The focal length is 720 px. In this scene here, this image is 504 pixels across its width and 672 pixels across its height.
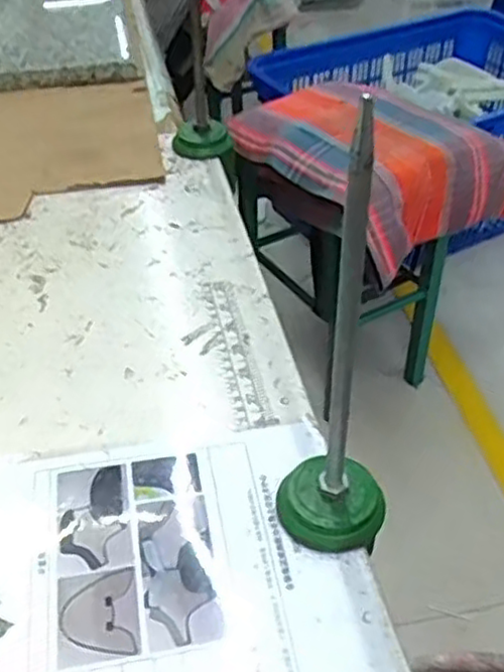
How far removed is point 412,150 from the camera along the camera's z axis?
1.094m

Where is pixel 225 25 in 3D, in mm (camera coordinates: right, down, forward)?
(-63, -738, 1756)

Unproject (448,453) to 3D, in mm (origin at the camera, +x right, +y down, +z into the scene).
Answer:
(372, 224, 1342)

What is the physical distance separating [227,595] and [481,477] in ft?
3.428

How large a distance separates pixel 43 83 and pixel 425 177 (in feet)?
1.829

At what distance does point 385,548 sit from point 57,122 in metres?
0.804

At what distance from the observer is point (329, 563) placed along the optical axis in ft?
1.260

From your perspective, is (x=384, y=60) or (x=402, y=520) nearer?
(x=402, y=520)

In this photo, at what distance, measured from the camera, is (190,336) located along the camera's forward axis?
52.8 centimetres

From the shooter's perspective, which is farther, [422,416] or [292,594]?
[422,416]

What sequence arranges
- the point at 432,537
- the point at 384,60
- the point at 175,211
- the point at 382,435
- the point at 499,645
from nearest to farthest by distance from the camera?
1. the point at 175,211
2. the point at 499,645
3. the point at 432,537
4. the point at 382,435
5. the point at 384,60

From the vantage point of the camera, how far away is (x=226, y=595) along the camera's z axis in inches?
14.65

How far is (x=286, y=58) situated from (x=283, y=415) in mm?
1491

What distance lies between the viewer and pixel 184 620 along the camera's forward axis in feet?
1.187

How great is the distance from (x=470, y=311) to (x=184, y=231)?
4.248 feet

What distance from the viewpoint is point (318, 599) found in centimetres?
36.8

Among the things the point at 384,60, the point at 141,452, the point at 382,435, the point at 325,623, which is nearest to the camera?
the point at 325,623

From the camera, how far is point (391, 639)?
13.85 inches

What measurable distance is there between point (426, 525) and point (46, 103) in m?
0.879

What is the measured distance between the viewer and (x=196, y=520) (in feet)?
1.330

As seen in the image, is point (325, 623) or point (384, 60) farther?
point (384, 60)

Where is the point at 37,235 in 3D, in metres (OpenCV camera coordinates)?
(-0.184, -0.086, 0.627)

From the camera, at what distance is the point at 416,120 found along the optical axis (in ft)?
3.849
